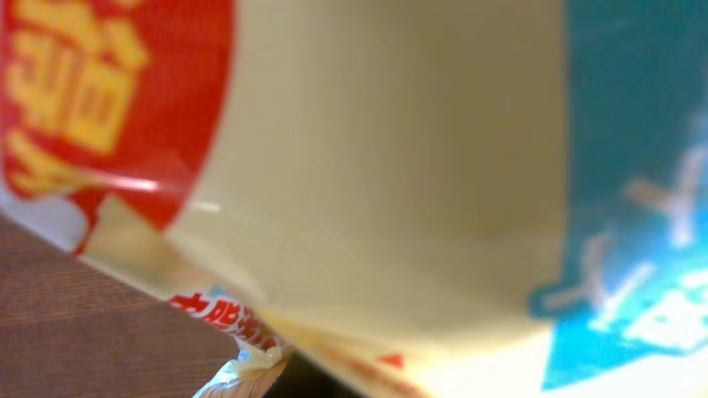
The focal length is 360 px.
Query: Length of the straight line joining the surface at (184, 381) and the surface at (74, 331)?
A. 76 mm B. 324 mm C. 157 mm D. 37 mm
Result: A
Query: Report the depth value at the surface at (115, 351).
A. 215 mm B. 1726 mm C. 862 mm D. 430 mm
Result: A
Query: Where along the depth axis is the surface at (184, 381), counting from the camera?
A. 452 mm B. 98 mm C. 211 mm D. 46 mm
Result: C
